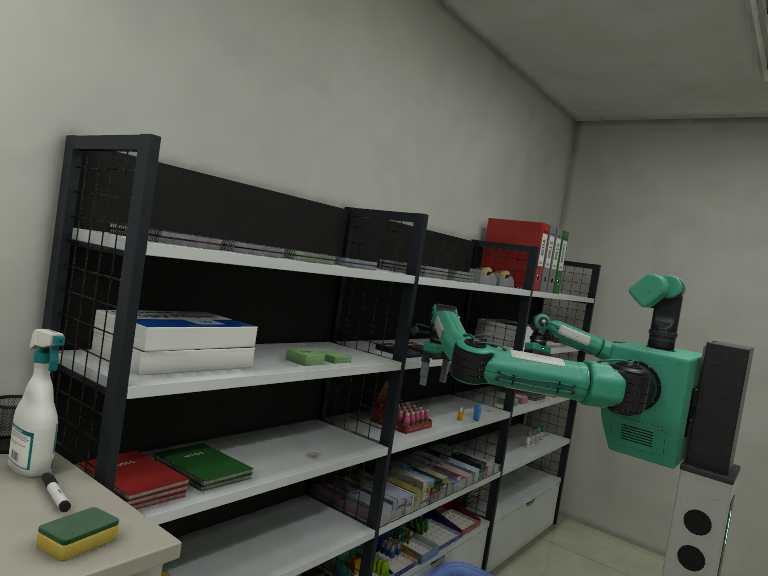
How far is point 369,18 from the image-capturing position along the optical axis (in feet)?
6.510

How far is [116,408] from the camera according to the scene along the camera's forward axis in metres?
1.089

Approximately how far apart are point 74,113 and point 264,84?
1.844ft

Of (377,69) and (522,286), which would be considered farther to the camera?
(522,286)

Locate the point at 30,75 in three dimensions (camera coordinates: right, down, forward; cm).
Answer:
(-73.8, -44.3, 119.8)

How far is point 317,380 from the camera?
2.017m

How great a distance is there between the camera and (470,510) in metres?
2.729

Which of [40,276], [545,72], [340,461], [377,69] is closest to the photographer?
[40,276]

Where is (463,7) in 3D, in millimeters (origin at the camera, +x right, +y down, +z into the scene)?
(321, -1131, 2315)

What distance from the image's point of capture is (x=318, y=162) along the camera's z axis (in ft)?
6.217

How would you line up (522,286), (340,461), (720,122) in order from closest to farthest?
(340,461) < (522,286) < (720,122)

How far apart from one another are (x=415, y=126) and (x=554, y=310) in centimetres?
184.4

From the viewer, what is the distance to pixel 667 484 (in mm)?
3215

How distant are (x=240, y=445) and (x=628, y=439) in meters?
1.090

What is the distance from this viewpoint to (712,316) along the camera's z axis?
3128mm

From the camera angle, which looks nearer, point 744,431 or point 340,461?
point 340,461

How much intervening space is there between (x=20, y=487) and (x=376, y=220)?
1.420 meters

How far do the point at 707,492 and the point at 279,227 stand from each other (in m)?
1.395

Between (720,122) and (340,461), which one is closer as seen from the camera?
(340,461)

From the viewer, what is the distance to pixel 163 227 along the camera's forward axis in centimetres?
146.2

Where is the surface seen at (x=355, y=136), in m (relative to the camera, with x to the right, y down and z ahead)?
(-0.100, -0.533, 2.019)

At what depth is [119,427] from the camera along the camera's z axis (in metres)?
1.100

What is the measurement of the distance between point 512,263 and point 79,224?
1.931 m
